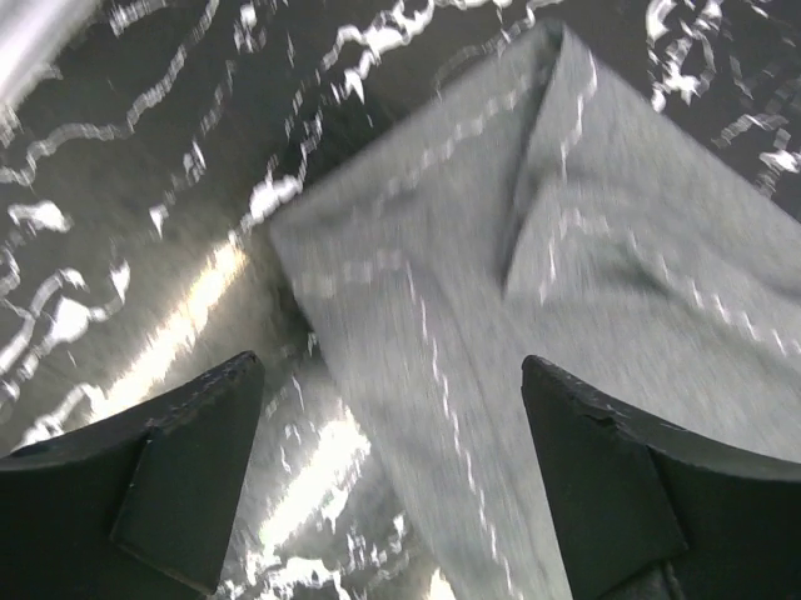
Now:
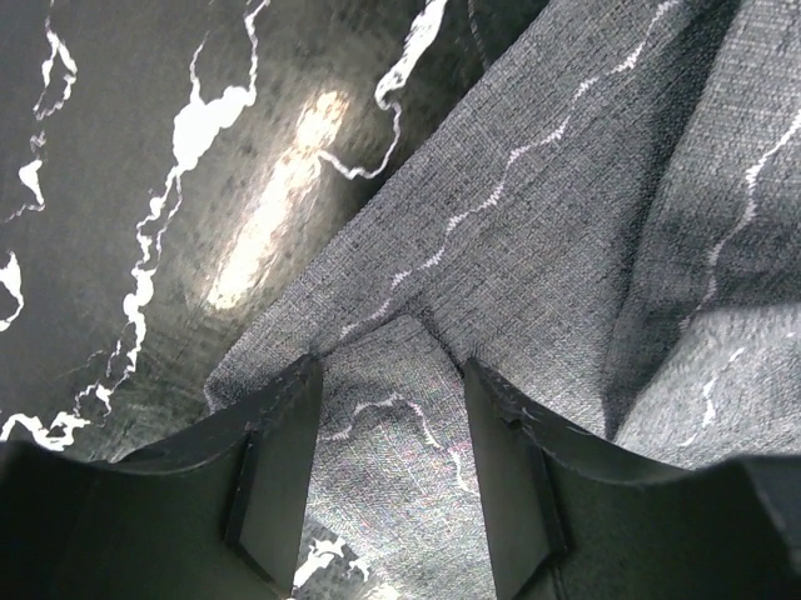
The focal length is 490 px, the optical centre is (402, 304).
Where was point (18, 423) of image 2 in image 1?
[83, 393]
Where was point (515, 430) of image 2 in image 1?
on the gripper
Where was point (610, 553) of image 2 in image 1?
on the gripper
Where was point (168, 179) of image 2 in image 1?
[244, 223]
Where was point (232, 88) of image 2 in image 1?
[290, 179]
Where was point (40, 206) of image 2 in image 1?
[158, 234]
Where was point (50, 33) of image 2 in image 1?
[196, 144]
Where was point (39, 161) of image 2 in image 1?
[166, 208]
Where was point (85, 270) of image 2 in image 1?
[175, 276]
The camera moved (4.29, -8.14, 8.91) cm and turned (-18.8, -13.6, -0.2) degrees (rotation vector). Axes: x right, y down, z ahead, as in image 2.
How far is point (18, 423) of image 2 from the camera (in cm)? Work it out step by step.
In image 1: (83, 393)
Lens distortion: small
Without the rotation = (83, 393) rotated by (18.8, 13.6, 0.2) degrees = (230, 228)
Shift in x = 230 − 18 = 212 px
Pixels from centre = 230 − 402 = -172 px
Depth = (focal length × move right − pixels from centre × move ahead) ÷ shift = (490 × 4.29 − (-172) × 8.91) ÷ 212 = (2102.1 − (-1532.52)) ÷ 212 = 3634.62 ÷ 212 = 17.1 cm
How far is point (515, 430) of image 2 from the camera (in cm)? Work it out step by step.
In image 1: it moves with the camera, so can't triangulate
Estimated depth ≈ 9.0 cm
